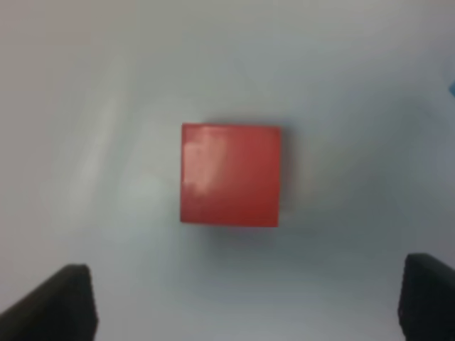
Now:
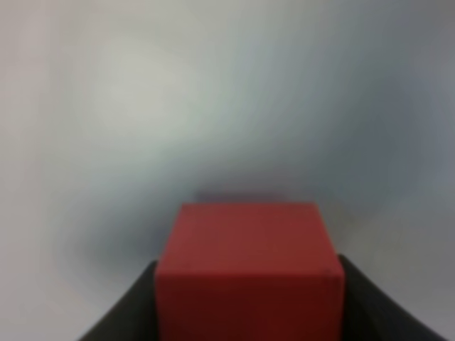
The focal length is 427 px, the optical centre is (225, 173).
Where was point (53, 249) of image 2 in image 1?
[124, 163]
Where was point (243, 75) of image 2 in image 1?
[256, 50]
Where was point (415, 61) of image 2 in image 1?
[362, 44]
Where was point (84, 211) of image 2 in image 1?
[148, 137]
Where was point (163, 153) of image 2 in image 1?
[202, 99]
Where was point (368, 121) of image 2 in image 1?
[334, 81]
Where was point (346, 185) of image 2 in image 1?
[320, 124]
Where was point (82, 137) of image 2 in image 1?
[152, 87]
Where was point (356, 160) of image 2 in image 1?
[326, 107]
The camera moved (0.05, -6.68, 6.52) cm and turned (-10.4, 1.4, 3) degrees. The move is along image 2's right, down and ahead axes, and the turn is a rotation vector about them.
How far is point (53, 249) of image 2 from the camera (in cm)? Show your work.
Same point in image 1: (124, 163)
Lens distortion: small
Corrected for the turn = (124, 163) rotated by (10.4, -1.4, -3) degrees = (108, 90)
Shift in y = 90 − 249 = -159 px
Pixels from centre = 90 − 173 = -83 px
Depth = (focal length × move down − pixels from centre × move ahead) ÷ shift = (427 × (-6.68) − (-83) × 6.52) ÷ (-159) = (-2852.36 − (-541.16)) ÷ (-159) = -2311.2 ÷ (-159) = 14.5 cm
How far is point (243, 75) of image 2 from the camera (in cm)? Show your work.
Same point in image 1: (256, 50)
Lens distortion: small
Corrected for the turn = (256, 50) rotated by (10.4, -1.4, -3) degrees = (238, -41)
Shift in y = -41 − 75 = -116 px
Pixels from centre = -41 − 173 = -214 px
Depth = (focal length × move down − pixels from centre × move ahead) ÷ shift = (427 × (-6.68) − (-214) × 6.52) ÷ (-116) = (-2852.36 − (-1395.28)) ÷ (-116) = -1457.08 ÷ (-116) = 12.6 cm
